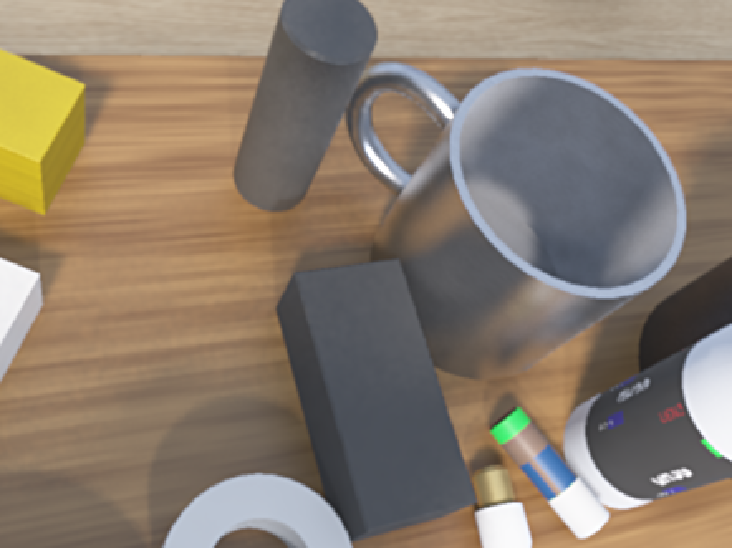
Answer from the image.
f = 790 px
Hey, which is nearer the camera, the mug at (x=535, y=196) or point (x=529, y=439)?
point (x=529, y=439)
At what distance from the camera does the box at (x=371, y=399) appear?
24.9 cm
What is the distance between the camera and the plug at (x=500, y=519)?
26.2 cm
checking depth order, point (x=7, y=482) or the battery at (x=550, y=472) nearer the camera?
point (x=7, y=482)
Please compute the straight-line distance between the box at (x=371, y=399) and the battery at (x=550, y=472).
7.6 cm
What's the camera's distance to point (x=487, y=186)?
32.9 cm
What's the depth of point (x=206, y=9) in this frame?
157.5 cm
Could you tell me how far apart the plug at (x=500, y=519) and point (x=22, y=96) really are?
20.7 cm
